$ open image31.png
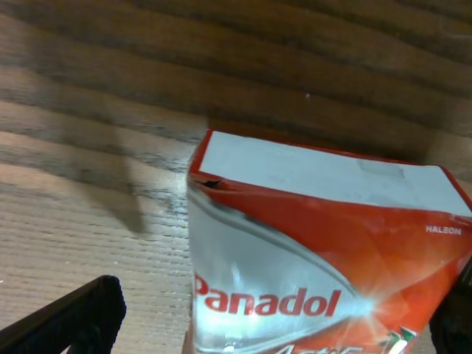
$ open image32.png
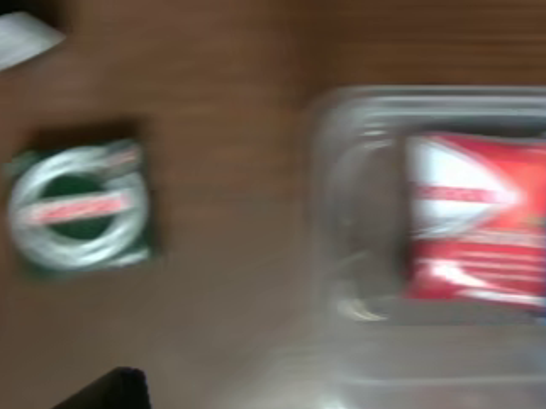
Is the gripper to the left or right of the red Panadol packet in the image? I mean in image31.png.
left
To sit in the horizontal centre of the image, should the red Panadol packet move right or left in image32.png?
left
